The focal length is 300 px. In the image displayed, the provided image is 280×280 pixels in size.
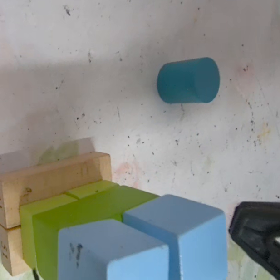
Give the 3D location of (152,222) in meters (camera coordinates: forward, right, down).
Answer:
(0.134, 0.003, 0.032)

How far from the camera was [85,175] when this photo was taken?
0.605 ft

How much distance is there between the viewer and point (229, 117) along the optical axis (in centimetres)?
32.3

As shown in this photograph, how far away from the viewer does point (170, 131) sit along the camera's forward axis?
0.862ft

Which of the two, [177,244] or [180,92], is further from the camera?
[180,92]

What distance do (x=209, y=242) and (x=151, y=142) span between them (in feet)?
0.38

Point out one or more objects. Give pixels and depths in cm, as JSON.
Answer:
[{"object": "teal cylinder", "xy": [187, 80], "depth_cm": 23.1}]

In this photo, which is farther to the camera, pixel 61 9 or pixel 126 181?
pixel 126 181

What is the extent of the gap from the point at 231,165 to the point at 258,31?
125mm

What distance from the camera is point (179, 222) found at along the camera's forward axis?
0.14 metres

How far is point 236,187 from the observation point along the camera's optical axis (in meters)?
0.34

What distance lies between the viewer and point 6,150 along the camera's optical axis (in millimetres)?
160

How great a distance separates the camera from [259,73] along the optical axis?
355mm

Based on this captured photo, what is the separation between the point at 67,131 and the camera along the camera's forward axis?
19.0cm

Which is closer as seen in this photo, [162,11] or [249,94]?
[162,11]

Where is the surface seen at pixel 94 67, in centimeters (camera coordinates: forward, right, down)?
(20.2, -3.1, -4.5)

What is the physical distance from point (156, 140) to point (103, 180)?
0.239 feet

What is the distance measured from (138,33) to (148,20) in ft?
0.05
